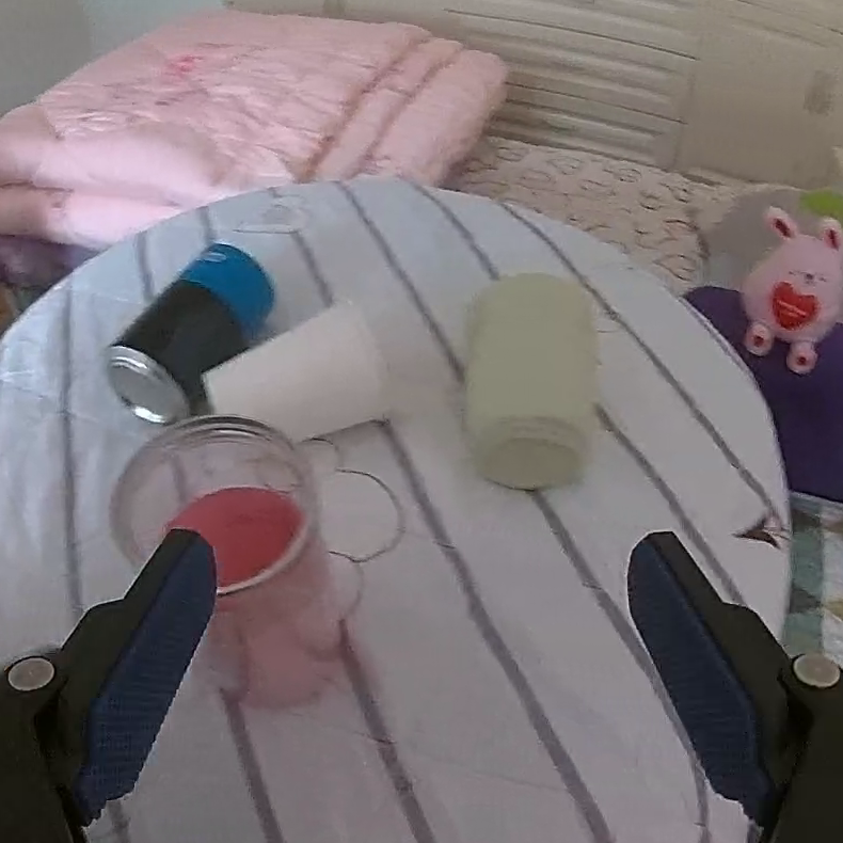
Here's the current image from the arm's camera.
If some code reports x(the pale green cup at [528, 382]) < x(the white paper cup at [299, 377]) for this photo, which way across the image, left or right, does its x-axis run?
left
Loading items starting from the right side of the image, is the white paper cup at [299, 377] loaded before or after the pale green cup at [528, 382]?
after
